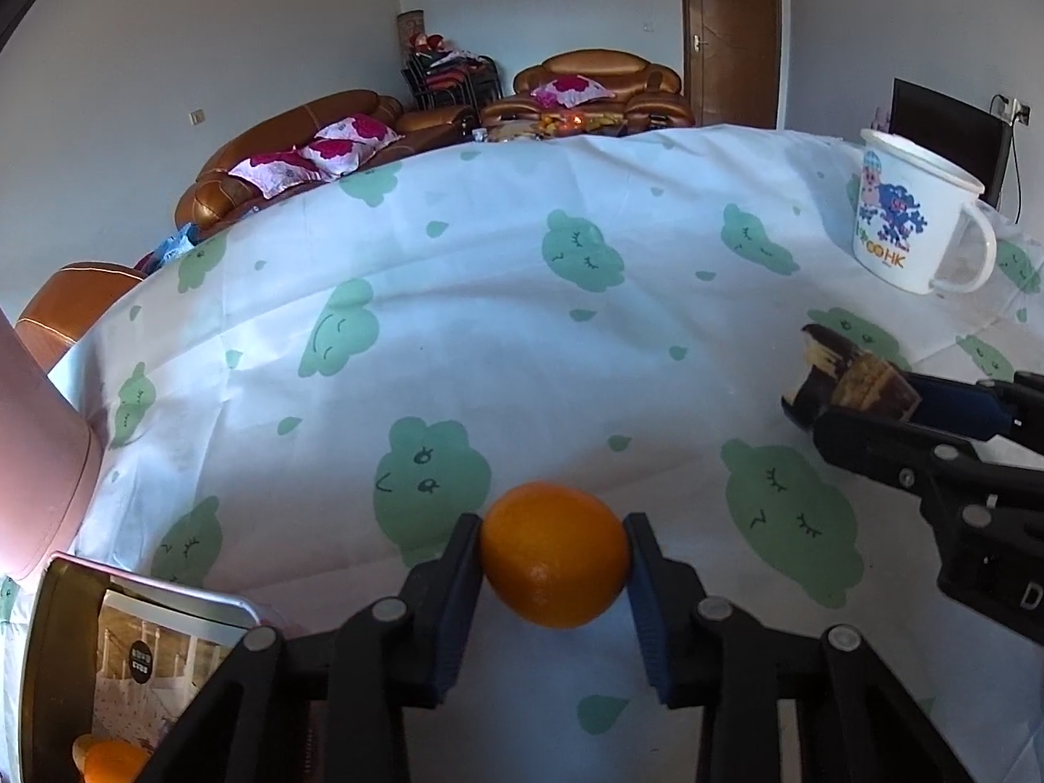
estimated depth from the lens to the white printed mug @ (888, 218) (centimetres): 20
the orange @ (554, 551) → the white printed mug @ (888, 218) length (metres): 0.29
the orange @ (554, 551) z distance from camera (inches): 4
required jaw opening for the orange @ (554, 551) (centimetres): 4
